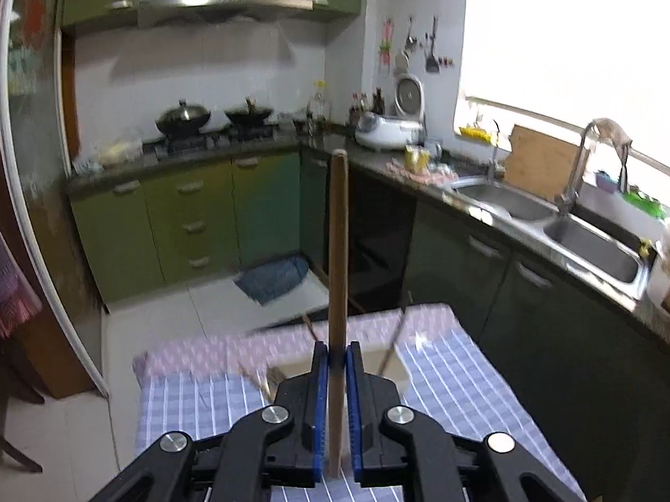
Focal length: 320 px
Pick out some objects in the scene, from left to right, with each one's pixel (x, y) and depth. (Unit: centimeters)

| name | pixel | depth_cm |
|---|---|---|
| black wok | [185, 120] | 143.2 |
| black wok | [251, 116] | 161.5 |
| dark blue floor mat | [263, 284] | 191.4 |
| white rice cooker | [373, 131] | 148.7 |
| stainless steel sink | [520, 205] | 106.5 |
| wooden cutting board | [538, 163] | 111.4 |
| stainless steel sink | [583, 240] | 88.1 |

